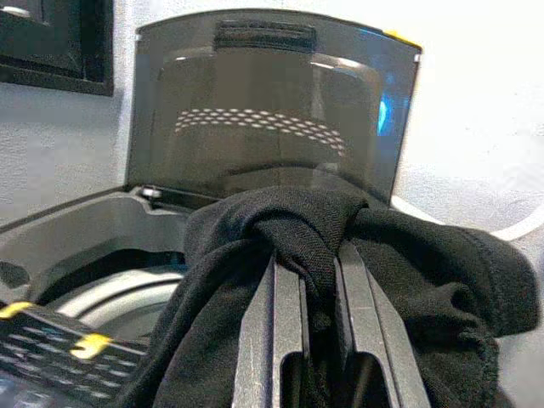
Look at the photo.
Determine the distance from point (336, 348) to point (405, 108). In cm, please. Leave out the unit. 43
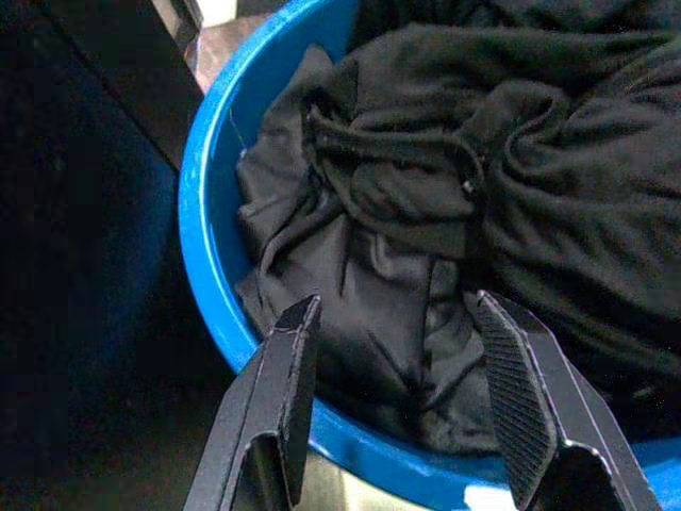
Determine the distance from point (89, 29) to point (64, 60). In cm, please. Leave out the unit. 3
